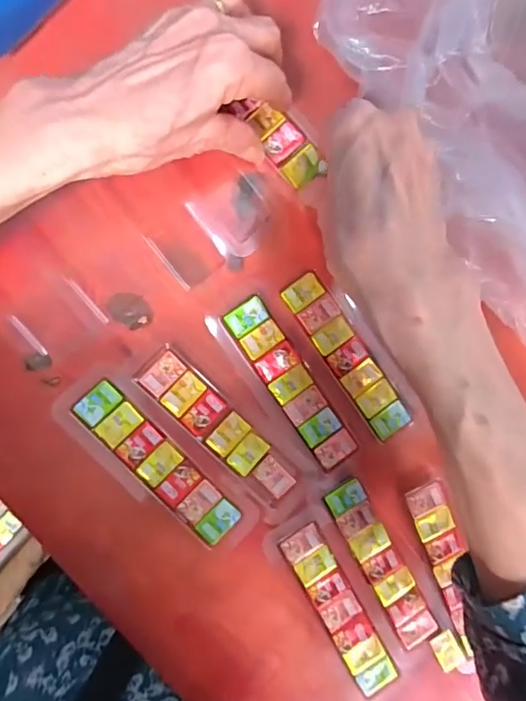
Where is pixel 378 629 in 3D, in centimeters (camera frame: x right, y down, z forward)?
(7.5, 18.2, 30.7)

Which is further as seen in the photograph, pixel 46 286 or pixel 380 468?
pixel 380 468

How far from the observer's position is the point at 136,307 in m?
0.284

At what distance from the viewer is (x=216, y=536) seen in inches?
11.28

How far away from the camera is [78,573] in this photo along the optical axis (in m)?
0.285

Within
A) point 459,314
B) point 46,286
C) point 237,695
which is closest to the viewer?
point 459,314

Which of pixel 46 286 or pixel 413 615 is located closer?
pixel 46 286

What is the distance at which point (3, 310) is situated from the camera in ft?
0.882

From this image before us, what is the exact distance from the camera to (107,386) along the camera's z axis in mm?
274

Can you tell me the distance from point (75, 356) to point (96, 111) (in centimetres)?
13.6

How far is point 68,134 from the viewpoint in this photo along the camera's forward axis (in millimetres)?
202

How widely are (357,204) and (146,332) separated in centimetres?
14.9

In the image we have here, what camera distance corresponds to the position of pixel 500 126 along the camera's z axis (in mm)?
259

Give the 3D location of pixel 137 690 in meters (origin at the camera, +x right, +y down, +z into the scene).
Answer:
(-0.081, 0.221, 0.304)

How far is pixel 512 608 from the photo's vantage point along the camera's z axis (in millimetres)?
194

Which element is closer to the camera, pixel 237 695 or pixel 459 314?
pixel 459 314

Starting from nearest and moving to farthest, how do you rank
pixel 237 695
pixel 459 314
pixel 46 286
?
pixel 459 314
pixel 46 286
pixel 237 695

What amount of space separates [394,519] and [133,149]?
0.273 m

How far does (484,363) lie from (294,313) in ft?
0.402

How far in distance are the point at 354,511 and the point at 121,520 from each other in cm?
14.8

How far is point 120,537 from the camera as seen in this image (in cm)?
28.7

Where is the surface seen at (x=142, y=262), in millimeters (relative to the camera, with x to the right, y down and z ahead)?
(-75, -54, 285)

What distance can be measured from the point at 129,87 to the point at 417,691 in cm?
40.0
